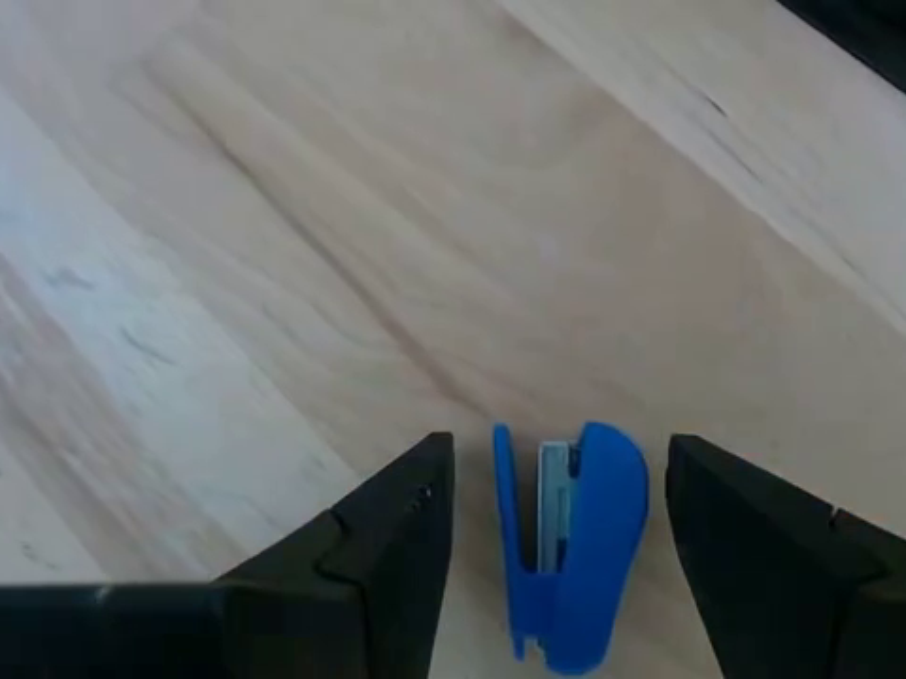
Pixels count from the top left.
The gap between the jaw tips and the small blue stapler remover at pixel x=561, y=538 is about 1.6 cm.
